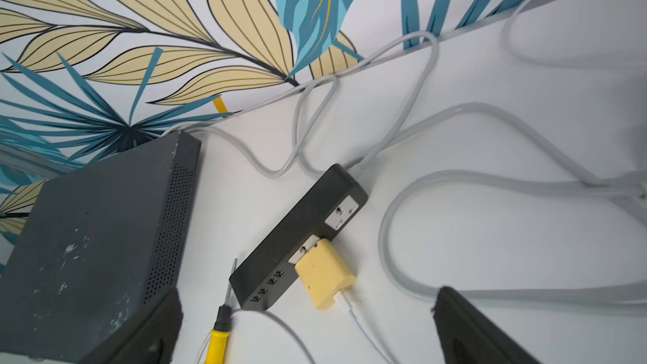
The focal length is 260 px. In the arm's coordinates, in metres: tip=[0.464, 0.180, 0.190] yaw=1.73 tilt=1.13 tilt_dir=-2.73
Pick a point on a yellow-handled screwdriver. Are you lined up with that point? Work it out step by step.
Yellow-handled screwdriver: at (220, 334)
Going straight down, the gripper lands at: (401, 326)
Error right in the image ~ -0.185 m
Error up in the image ~ -0.006 m
Image right, in the arm's axes = (cos(yaw), sin(yaw)) = (cos(1.73), sin(1.73)) = (-0.159, 0.987)
Image up, in the arm's axes = (-sin(yaw), cos(yaw)) = (-0.987, -0.159)
Move = error right * image right + error up * image up = -0.185 * (-0.159, 0.987) + (-0.006) * (-0.987, -0.159) = (0.035, -0.182) m
Goal = tip + move = (0.464, 0.180) + (0.035, -0.182) = (0.499, -0.002) m
Distance to move = sqrt(0.035**2 + (-0.182)**2) = 0.185 m
Lined up (within 0.02 m)? 0.185 >= 0.02, so no
